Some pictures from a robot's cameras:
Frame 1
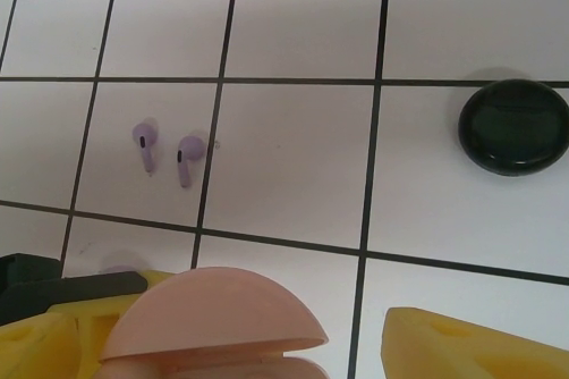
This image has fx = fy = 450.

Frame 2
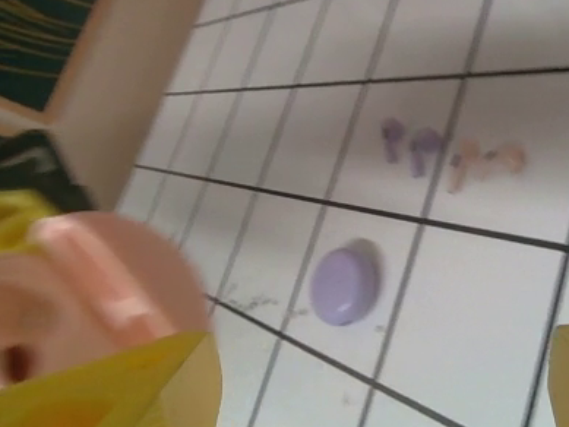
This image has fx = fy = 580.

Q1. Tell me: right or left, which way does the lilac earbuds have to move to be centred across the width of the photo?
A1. left

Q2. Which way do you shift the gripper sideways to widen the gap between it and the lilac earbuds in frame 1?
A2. right

